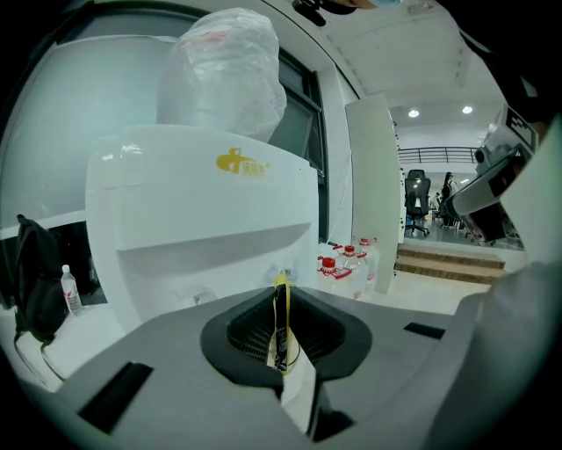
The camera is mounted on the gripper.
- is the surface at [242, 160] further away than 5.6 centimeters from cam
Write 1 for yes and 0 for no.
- 1
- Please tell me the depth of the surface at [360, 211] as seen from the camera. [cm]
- 117.5 centimeters
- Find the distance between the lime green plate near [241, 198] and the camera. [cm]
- not in the image
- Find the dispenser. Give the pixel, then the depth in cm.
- [202, 228], 11.8 centimeters
